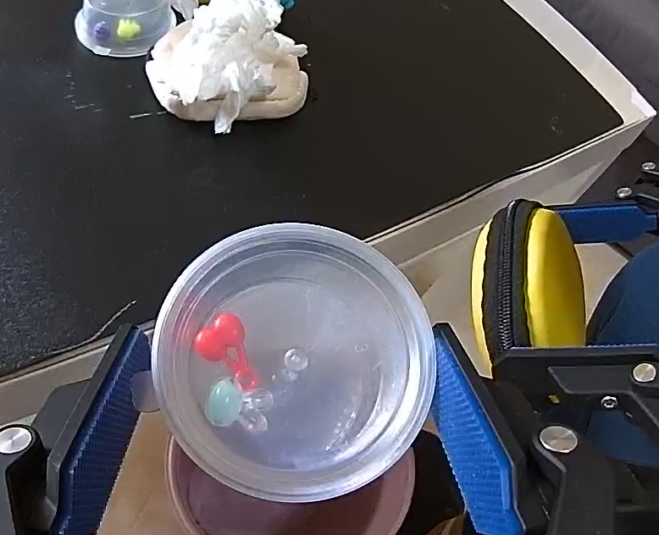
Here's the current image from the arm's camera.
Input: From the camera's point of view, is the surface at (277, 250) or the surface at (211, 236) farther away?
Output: It would be the surface at (211, 236).
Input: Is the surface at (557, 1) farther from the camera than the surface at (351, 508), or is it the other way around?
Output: My answer is the surface at (557, 1).
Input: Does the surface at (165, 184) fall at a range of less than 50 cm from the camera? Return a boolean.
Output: True
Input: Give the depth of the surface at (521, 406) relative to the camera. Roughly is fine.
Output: 9 cm.
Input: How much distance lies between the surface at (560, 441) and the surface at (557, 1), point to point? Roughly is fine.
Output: That's roughly 74 cm.
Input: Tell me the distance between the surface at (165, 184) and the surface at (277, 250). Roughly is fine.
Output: Roughly 13 cm.
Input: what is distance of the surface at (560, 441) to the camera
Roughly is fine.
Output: Roughly 8 cm from the viewpoint.
